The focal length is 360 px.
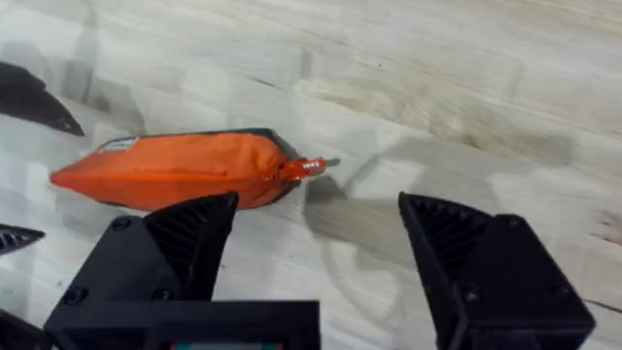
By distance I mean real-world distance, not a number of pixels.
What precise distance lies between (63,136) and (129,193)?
186 millimetres

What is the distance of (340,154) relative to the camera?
37.5cm

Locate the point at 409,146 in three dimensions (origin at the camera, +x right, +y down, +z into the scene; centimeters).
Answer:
(9.6, -2.4, 36.2)

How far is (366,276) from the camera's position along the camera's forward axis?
37.2cm

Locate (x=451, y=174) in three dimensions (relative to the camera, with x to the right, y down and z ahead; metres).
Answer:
(0.136, 0.005, 0.355)

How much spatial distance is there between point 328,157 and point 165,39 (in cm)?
23.4

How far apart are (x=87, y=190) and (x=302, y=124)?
0.216 m

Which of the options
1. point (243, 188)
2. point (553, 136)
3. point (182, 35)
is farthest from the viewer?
point (182, 35)

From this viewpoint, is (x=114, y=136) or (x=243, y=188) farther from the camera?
(x=114, y=136)

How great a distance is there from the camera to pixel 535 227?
34.1cm

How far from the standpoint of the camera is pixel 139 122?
1.372ft

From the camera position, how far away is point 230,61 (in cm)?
39.6

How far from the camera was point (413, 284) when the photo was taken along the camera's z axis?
1.192 ft

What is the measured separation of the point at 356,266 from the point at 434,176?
12.4 centimetres

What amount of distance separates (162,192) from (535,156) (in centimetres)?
35.1

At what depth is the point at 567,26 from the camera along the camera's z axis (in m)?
0.333

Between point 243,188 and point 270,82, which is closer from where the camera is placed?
point 243,188

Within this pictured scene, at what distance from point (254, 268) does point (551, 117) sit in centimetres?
33.8

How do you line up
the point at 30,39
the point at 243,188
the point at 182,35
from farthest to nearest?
the point at 30,39 > the point at 182,35 > the point at 243,188

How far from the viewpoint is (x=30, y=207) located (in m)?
0.448

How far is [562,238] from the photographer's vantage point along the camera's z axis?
33.7cm

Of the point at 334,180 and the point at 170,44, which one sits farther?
the point at 170,44

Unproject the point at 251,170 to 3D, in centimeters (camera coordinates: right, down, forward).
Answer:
(-5.7, 0.1, 31.4)
